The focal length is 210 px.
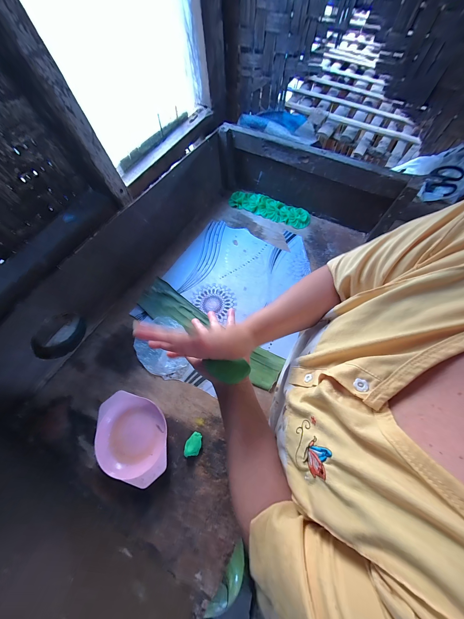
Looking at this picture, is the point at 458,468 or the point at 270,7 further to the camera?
the point at 270,7

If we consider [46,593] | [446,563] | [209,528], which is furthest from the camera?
[209,528]

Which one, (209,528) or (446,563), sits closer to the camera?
(446,563)

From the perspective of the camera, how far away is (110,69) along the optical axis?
78.9 centimetres

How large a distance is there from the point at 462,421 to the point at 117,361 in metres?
0.59

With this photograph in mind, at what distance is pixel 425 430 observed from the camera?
0.15 meters

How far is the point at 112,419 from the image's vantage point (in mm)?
442

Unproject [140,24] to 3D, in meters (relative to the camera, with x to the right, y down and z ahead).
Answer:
(-0.263, -0.817, 0.645)

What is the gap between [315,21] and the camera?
0.52 meters

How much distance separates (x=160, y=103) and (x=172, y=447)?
3.794ft

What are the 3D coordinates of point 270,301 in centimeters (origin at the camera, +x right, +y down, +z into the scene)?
(10.8, -1.7, 59.4)

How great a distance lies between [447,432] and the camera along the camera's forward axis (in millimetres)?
141

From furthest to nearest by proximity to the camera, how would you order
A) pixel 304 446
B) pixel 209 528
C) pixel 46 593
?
pixel 209 528 → pixel 46 593 → pixel 304 446

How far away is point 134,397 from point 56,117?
562 mm

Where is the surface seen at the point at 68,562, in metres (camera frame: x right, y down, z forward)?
(-0.235, 0.366, 0.291)

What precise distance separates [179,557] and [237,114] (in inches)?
48.50

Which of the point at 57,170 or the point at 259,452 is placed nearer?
the point at 259,452

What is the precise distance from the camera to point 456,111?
0.50m

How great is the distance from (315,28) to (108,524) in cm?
115.6

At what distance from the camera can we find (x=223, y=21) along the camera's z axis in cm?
58.7

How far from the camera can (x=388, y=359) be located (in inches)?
7.66

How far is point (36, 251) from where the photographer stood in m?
0.49

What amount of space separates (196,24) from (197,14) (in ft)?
0.05
